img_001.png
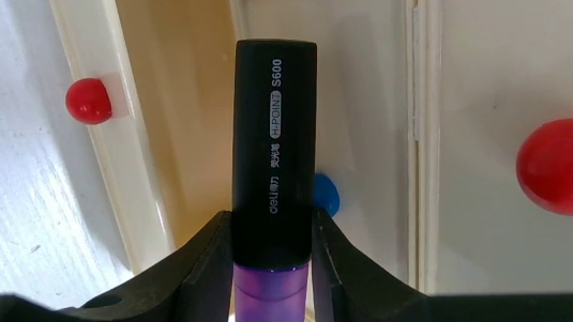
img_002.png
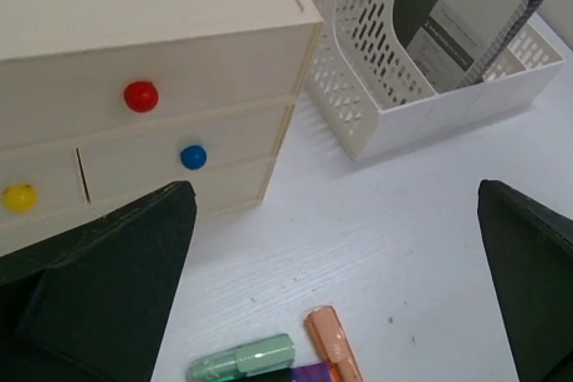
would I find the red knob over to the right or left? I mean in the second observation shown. left
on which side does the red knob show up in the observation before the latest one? right
